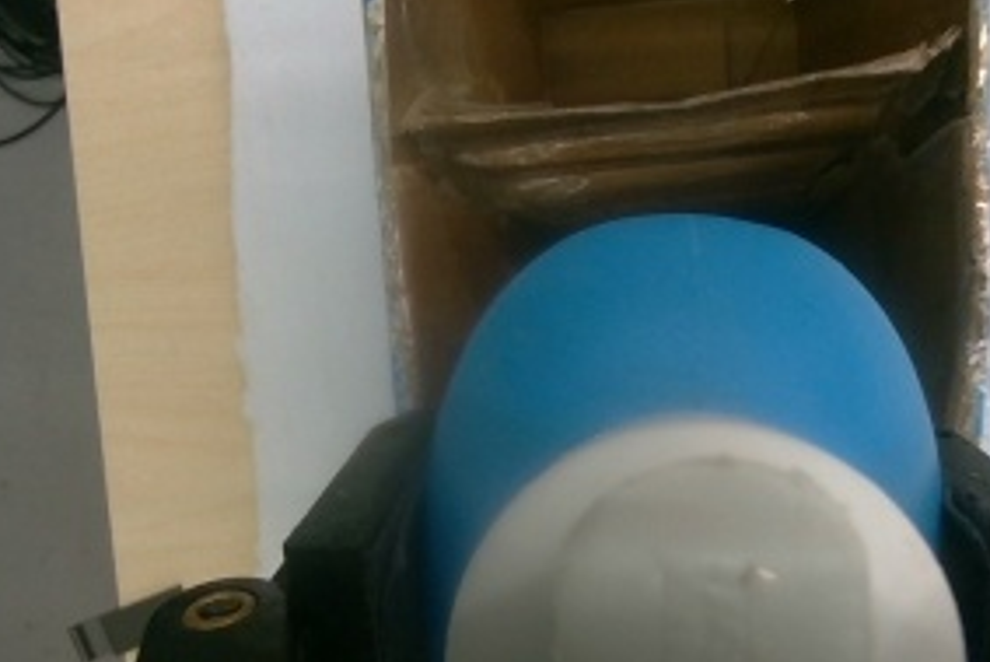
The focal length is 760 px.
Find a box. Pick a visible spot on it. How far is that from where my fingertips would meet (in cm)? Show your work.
Where the fingertips would meet: pixel (646, 460), depth ≈ 11.4 cm
Box: pixel (774, 106), depth ≈ 14.4 cm
Ahead = object depth - fingertip depth = 14.4 - 11.4 = 3.0 cm
Right of the fingertips ≈ 2.7 cm
Down from the fingertips ≈ -6.5 cm
Distance = √(ahead² + right² + down²) = √(3.0² + 2.7² + (-6.5)²) = 7.7 cm
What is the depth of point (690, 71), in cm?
28.5
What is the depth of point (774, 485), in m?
0.06
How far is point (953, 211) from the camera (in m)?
0.13
